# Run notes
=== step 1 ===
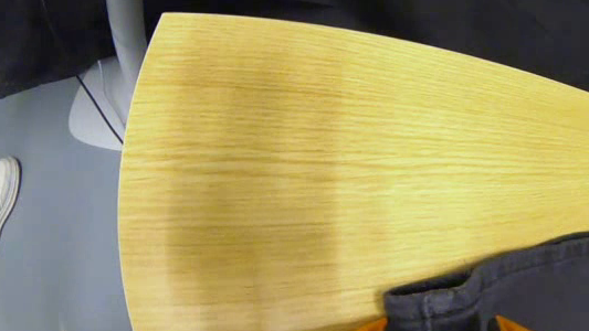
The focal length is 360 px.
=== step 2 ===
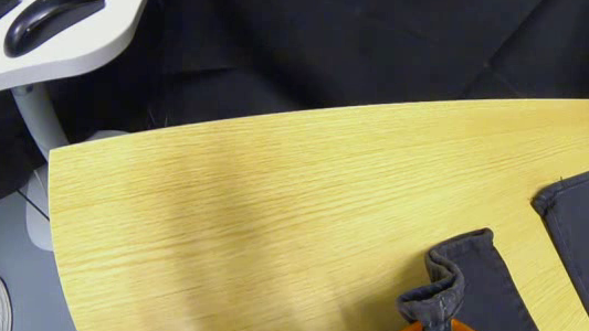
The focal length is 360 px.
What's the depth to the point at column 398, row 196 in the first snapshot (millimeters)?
155

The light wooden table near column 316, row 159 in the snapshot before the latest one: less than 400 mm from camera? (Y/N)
Y

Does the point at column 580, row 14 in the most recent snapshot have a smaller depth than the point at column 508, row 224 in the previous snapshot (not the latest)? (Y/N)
N

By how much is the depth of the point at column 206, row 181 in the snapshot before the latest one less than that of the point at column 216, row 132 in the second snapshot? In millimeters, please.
94

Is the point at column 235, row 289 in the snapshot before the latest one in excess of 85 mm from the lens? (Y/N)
Y

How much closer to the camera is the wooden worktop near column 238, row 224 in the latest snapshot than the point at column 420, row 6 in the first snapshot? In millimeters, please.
434

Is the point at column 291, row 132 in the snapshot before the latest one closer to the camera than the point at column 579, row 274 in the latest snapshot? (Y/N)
Y

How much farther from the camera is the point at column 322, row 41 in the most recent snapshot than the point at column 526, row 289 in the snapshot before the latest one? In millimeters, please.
578

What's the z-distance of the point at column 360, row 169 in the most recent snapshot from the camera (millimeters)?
245

